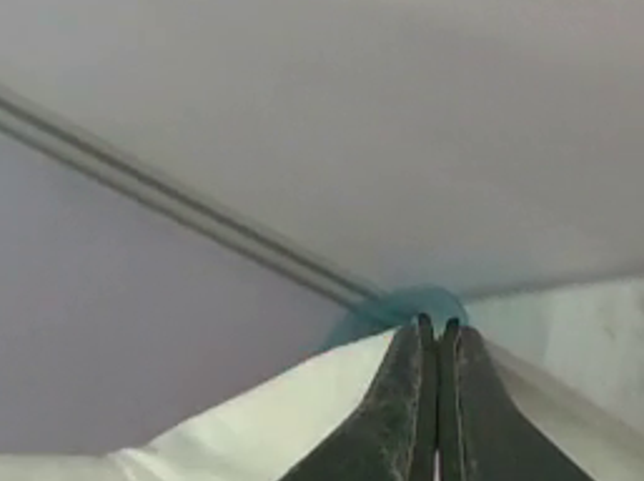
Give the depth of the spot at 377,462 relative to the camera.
92 mm
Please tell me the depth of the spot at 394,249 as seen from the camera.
959 mm
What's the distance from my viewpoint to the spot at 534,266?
894 mm
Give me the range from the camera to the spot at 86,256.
937 mm
